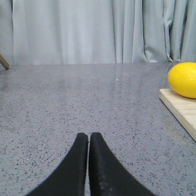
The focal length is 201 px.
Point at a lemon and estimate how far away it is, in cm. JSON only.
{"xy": [193, 79], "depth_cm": 34.4}
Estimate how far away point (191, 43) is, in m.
0.714
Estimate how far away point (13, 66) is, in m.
0.725
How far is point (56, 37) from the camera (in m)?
0.719
